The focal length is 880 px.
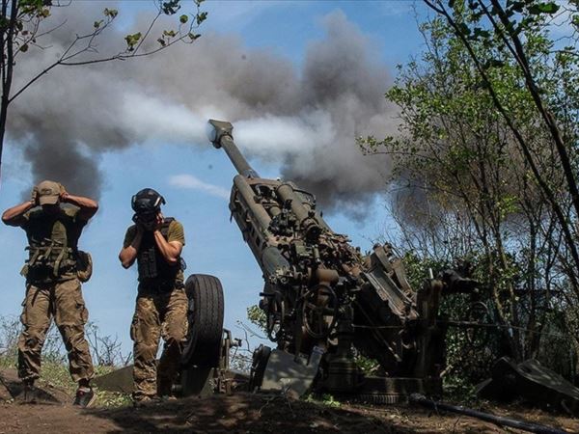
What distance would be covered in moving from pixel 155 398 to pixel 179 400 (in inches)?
38.9

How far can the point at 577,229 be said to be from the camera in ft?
31.4

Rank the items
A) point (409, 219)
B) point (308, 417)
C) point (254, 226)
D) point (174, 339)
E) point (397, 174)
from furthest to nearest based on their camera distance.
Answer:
1. point (409, 219)
2. point (397, 174)
3. point (254, 226)
4. point (174, 339)
5. point (308, 417)

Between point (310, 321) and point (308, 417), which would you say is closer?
point (308, 417)

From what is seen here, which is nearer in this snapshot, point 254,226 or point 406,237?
point 254,226

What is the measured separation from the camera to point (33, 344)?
666 centimetres

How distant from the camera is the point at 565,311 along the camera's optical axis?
10.5m

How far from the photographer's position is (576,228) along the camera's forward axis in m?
9.50

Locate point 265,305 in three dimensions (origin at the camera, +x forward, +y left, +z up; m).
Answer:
(8.46, 0.23, -0.85)

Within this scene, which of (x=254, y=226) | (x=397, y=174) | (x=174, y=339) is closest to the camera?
(x=174, y=339)

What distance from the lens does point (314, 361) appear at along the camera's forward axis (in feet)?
23.9

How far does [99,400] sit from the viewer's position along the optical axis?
25.3ft

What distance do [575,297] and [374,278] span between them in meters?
3.83

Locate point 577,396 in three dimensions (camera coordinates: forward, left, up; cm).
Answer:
(728, -239, -149)

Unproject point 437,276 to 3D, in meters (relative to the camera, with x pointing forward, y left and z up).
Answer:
(7.80, -1.32, -0.53)

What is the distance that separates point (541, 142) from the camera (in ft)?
34.7

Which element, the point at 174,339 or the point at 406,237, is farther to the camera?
the point at 406,237

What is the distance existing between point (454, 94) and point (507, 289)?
2531mm

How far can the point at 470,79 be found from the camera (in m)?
10.6

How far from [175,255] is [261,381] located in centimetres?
124

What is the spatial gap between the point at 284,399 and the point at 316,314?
173 centimetres

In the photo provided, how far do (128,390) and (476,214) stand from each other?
5.27 meters

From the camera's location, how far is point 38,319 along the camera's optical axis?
6760 millimetres
